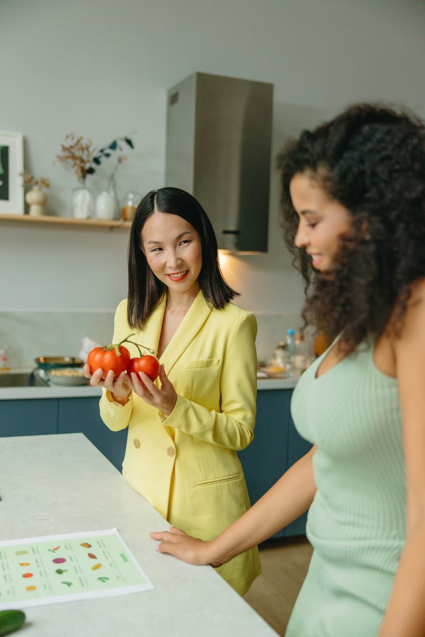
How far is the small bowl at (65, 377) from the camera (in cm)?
293.4
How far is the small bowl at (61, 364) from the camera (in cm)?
322.1
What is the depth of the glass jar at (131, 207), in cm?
345.5
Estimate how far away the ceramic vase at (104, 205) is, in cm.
336.9
